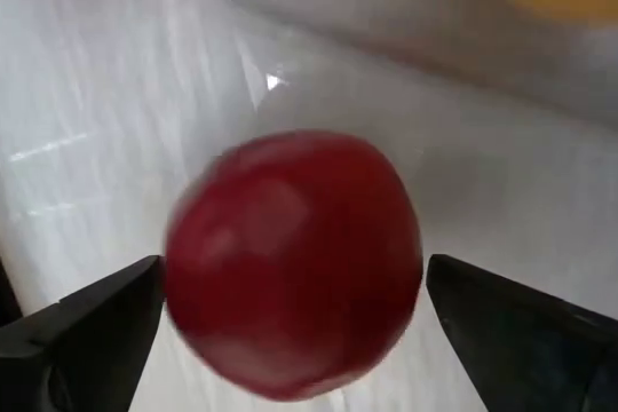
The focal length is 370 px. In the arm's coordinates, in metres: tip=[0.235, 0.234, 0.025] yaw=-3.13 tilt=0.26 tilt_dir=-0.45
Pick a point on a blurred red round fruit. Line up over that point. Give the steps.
Blurred red round fruit: pixel (293, 263)
Where the gripper would land: (296, 274)
Error right in the picture ≈ 0.002 m
Error up in the picture ≈ 0.013 m
Picture right, in the arm's axes = (cos(yaw), sin(yaw)) = (cos(-3.13), sin(-3.13)) = (-1.000, -0.012)
Picture up, in the arm's axes = (-sin(yaw), cos(yaw)) = (0.012, -1.000)
Move = error right × picture right + error up × picture up = 0.002 × (-1.000, -0.012) + 0.013 × (0.012, -1.000) = (-0.002, -0.013) m
Goal = tip + move = (0.235, 0.234) + (-0.002, -0.013) = (0.233, 0.221) m
Distance to move = √((-0.002)² + (-0.013)²) = 0.013 m
Lined up before the move (within 0.02 m)? 0.013 < 0.02, so yes
